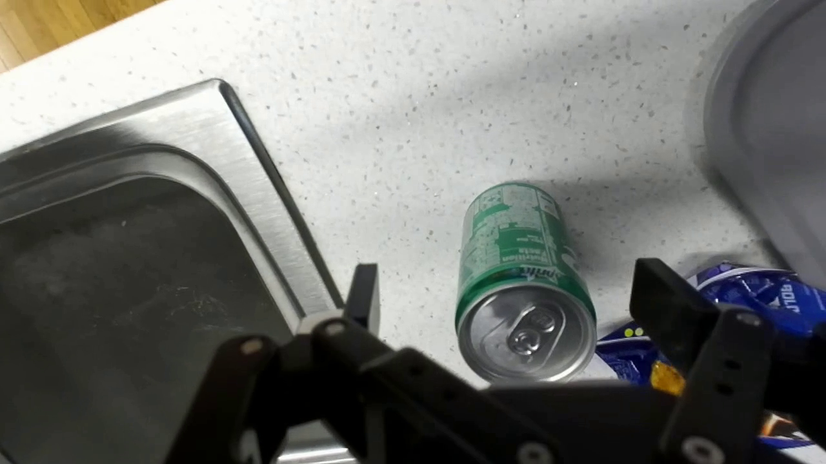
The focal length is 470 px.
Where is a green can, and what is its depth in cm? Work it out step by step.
Position in the image: (516, 239)
Edges: (457, 282), (584, 282)
Size in the image = 584 − 457 = 127 px
Actual size ≈ 5.1 cm
Depth = focal length × actual size / size in the image = 470 × 5.1 / 127 = 18.9 cm
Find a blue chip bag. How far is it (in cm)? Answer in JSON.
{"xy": [768, 297], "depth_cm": 23.0}
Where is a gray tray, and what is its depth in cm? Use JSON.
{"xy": [781, 136], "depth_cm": 23.6}
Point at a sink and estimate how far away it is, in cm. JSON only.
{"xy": [213, 129], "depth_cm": 27.1}
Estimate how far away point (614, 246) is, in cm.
27.7
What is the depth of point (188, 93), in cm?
26.3
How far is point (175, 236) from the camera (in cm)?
32.5
